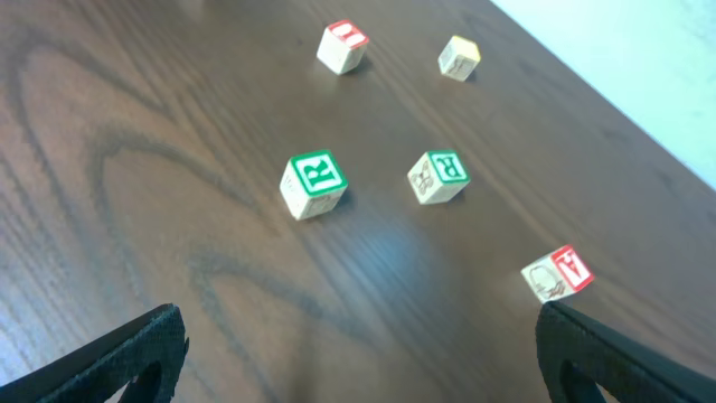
[request] Which way should I jog the tool to line it up with the white cube located at [344, 40], left or right?
[reply] left
[request] How far forward of the tool tip is the white cube located at [344, 40], along the tool axis? Use centimeters. Leave out the unit.
[reply] 26.1
